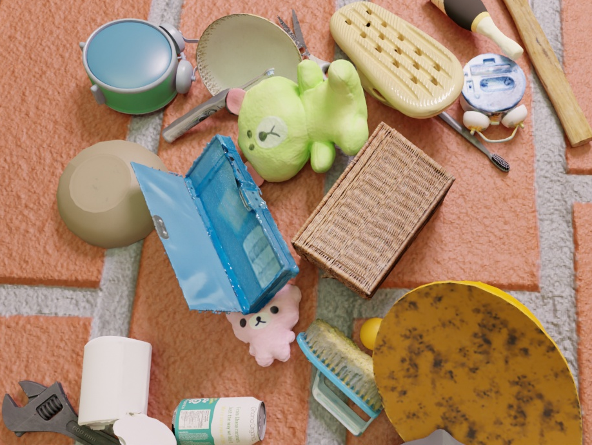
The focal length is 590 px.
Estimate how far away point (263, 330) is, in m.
0.70
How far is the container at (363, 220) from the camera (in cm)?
73.7
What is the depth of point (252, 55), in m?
0.78
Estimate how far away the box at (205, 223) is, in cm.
70.9
